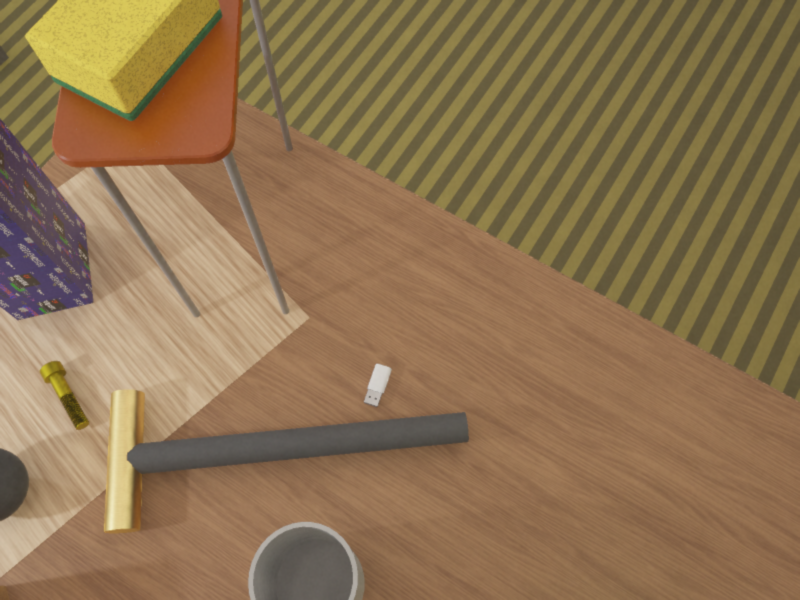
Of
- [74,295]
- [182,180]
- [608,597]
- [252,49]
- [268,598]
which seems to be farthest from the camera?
[252,49]

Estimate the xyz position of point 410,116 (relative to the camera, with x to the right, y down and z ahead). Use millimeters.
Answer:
(26, -451, 1857)

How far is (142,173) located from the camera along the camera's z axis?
727 millimetres

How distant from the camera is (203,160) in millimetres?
410

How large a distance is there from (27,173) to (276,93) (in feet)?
0.691

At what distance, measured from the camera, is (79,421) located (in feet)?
2.029

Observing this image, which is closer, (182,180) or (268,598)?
(268,598)

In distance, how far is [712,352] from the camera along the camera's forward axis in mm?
1621

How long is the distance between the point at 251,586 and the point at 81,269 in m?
0.330

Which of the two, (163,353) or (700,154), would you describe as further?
(700,154)

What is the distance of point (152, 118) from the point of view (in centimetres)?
41.7

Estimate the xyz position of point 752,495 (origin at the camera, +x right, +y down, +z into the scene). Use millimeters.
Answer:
(285, 158, 610)

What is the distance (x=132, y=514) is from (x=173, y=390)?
108 mm

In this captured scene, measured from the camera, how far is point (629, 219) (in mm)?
1746

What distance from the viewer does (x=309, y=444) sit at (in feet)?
1.971

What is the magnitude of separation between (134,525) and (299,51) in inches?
62.14

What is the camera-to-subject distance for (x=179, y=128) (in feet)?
1.358
